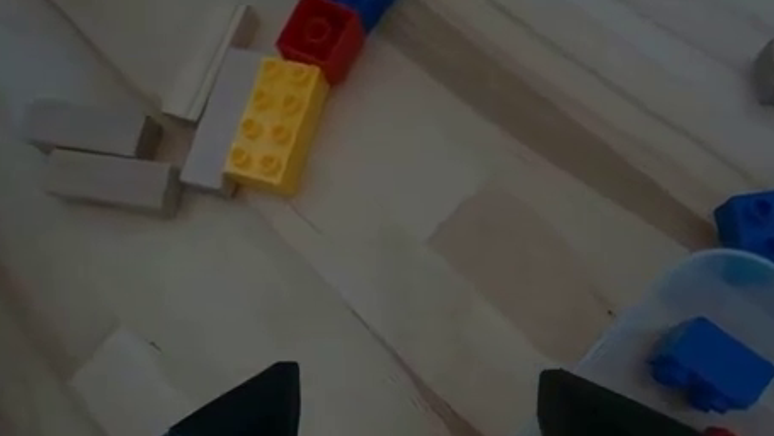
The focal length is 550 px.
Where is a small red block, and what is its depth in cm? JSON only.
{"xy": [322, 38], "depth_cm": 27.2}
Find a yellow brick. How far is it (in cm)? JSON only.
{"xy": [269, 150], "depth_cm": 27.0}
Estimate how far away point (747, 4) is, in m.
0.257
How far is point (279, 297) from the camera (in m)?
0.275
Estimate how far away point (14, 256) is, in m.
0.310
